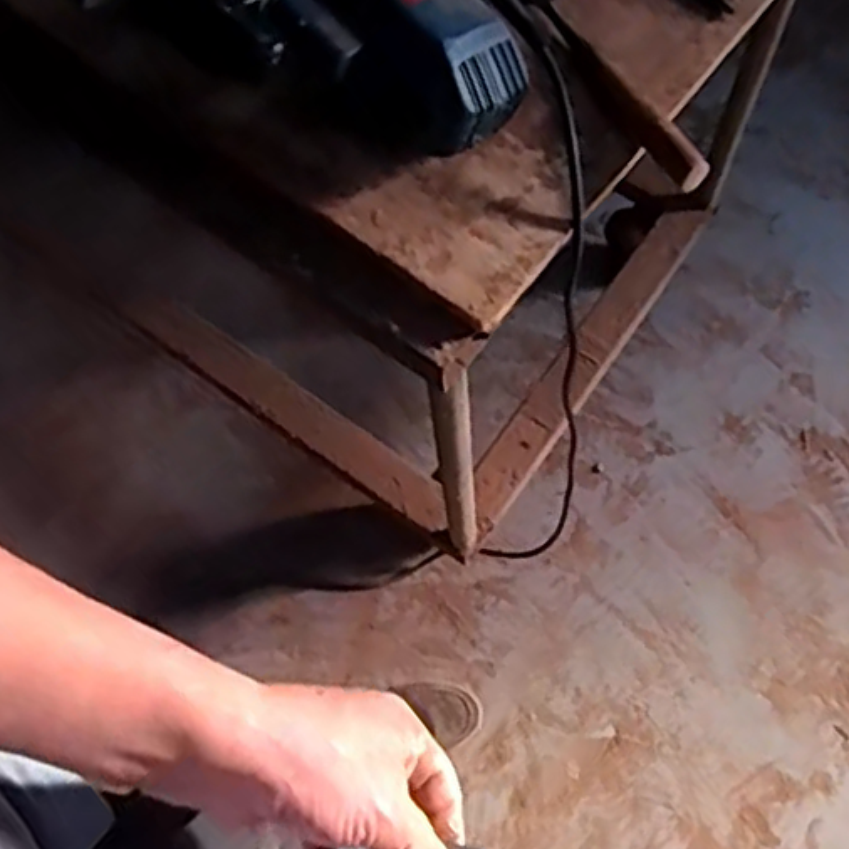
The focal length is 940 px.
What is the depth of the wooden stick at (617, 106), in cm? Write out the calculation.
Edge pixels: (537, 5), (705, 177)
True size ≈ 18.6 cm
Apparent size = √((705 − 537)² + (177 − 5)²) = 240 px
Distance from the camera = focal length × true size ÷ apparent size = 940 × 18.6 ÷ 240 = 72.8 cm
